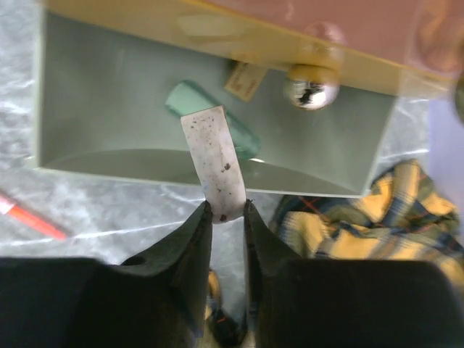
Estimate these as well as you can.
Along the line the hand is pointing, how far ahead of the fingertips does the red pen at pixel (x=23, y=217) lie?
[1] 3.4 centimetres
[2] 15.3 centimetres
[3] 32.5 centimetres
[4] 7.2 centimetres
[1]
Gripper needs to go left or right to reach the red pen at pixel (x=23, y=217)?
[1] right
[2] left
[2]
